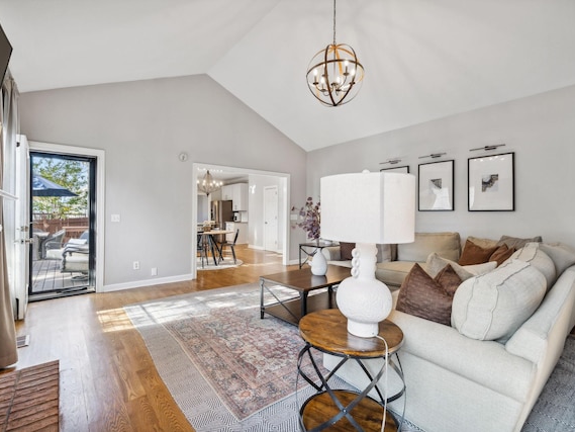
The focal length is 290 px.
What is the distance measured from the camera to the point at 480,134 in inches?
164

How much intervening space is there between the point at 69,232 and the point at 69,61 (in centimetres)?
238

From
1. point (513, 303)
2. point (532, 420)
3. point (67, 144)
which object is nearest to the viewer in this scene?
point (513, 303)

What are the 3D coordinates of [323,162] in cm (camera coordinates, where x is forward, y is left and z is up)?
(653, -82, 122)

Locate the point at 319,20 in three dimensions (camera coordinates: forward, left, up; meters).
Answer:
(3.68, -0.41, 2.51)

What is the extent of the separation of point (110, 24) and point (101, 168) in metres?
2.12

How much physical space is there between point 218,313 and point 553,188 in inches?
169

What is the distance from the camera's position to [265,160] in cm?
610

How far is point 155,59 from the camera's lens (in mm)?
3766

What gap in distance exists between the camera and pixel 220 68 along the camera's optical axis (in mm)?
4921

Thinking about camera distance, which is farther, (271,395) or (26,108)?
(26,108)

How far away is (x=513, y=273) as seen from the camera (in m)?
1.51

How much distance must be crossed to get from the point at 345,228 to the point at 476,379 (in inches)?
35.0

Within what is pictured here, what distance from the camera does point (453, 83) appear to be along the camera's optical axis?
3.90 m

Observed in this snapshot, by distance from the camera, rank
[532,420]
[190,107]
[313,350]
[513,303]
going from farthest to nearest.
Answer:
[190,107] → [313,350] → [532,420] → [513,303]

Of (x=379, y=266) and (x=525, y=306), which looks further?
(x=379, y=266)

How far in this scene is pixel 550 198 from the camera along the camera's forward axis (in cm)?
358

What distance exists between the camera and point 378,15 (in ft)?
11.0

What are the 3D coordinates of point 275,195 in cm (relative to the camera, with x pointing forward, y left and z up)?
(874, 38, 62)

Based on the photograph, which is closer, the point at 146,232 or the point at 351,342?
the point at 351,342

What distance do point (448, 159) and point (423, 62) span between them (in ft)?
5.05

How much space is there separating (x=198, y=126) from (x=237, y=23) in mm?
1869

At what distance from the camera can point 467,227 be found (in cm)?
432
